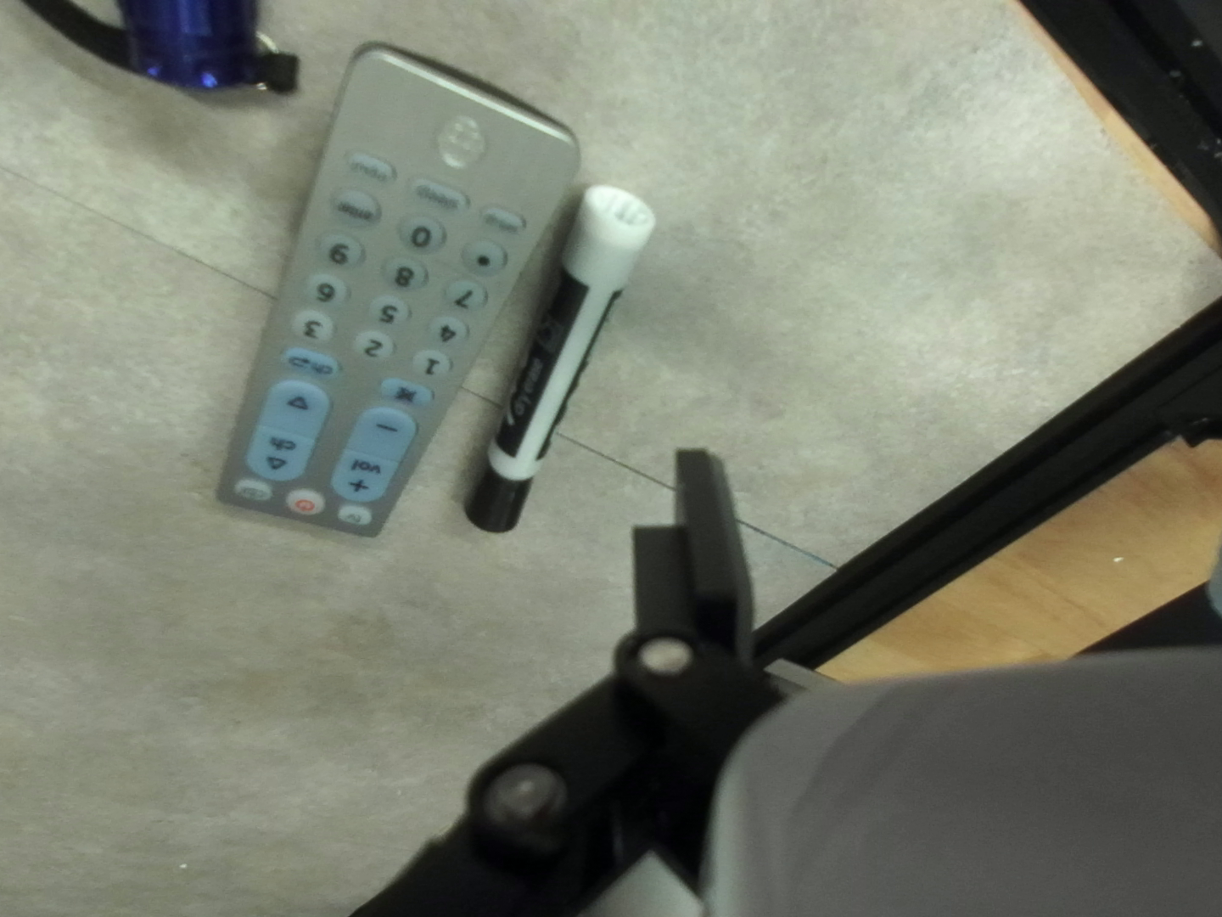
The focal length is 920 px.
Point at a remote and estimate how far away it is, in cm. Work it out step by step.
Location: (399, 289)
Endpoints: (284, 267), (490, 332)
Size in pixels = sqrt((490 - 284)^2 + (332 - 267)^2) = 216 px
True size ≈ 4.8 cm
Distance from the camera = focal length * true size / size in pixels = 920 * 4.8 / 216 = 20.4 cm
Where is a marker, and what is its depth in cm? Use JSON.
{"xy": [552, 364], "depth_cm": 24.5}
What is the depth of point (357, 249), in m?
0.20
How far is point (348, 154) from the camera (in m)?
0.19
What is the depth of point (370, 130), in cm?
18.3
